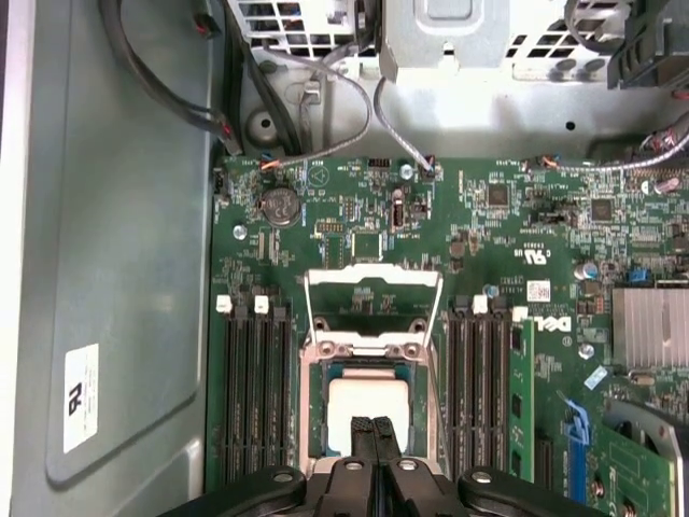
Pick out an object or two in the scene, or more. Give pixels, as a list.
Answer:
- cpu cover (371, 276)

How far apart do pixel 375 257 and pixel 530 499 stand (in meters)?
0.165

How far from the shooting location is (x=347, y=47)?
23.6 cm

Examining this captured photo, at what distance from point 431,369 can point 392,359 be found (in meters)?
0.021

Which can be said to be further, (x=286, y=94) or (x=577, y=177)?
(x=286, y=94)

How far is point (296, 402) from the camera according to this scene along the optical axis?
23.8cm

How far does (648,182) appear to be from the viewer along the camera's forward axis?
0.783ft

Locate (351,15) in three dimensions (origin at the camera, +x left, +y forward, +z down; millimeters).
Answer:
(-4, 215, -126)

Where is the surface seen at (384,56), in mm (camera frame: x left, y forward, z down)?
(-17, 173, -85)

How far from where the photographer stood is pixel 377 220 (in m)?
0.243

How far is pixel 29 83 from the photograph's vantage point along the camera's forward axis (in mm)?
107

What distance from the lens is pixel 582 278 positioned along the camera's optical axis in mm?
236

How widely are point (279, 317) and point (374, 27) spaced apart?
14.4cm

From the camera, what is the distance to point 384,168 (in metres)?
0.242

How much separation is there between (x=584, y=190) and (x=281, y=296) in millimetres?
182

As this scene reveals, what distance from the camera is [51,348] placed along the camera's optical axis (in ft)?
0.395

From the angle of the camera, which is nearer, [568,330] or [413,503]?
[413,503]
